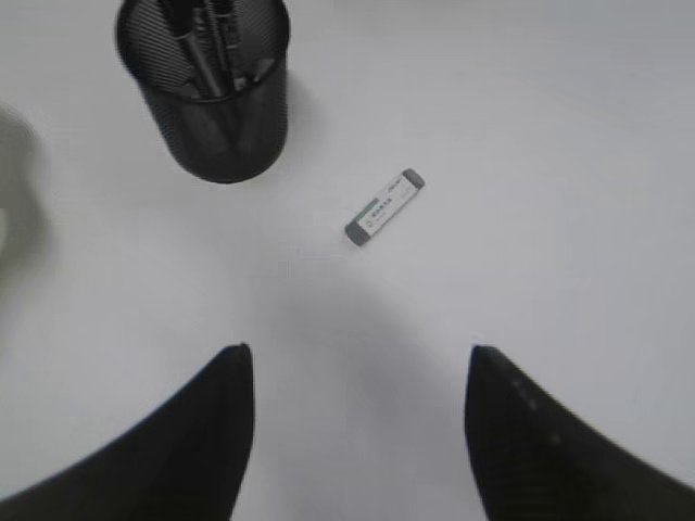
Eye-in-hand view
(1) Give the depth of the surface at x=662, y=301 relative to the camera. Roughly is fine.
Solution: About 0.33 m from the camera.
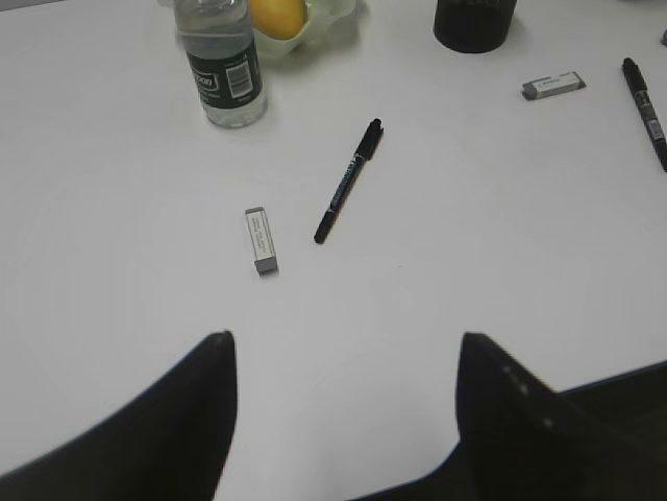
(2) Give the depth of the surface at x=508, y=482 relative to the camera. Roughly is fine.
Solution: About 0.09 m from the camera.
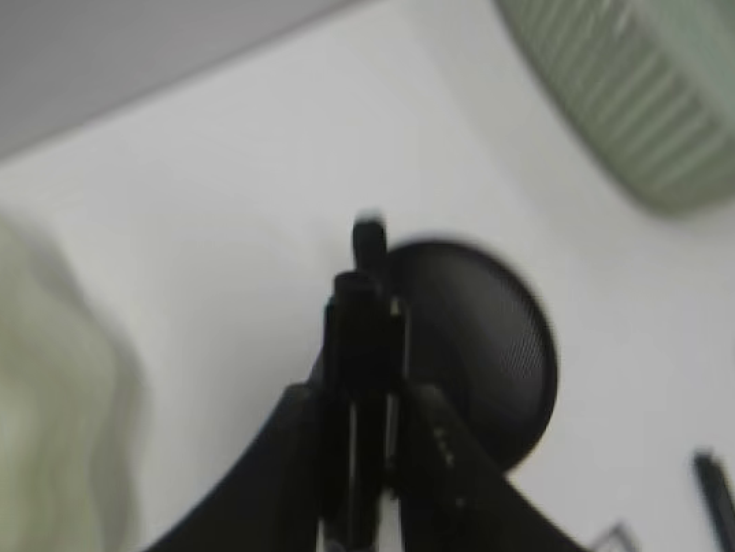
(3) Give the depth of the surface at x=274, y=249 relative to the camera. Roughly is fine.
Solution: About 0.35 m from the camera.
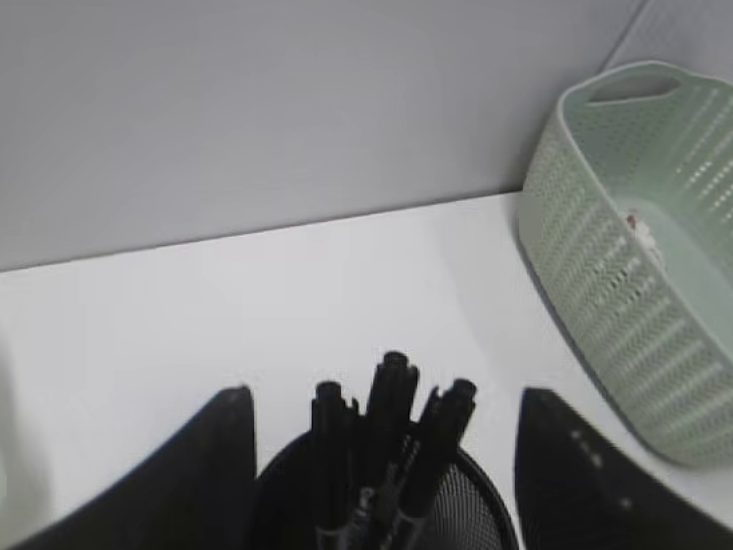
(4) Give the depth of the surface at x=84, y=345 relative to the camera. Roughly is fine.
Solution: About 0.34 m from the camera.
